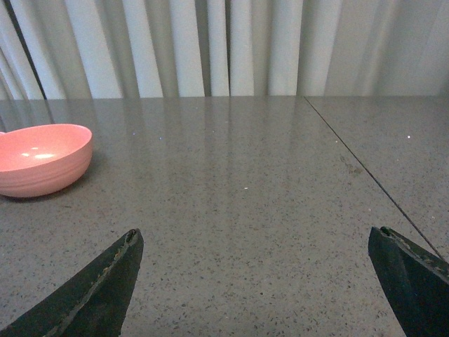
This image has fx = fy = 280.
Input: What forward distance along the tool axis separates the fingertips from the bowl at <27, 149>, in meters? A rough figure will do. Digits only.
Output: 0.27
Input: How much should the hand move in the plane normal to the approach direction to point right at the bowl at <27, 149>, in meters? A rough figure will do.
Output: 0.28 to the left, then 0.09 down
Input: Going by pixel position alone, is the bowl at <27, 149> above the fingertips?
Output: yes
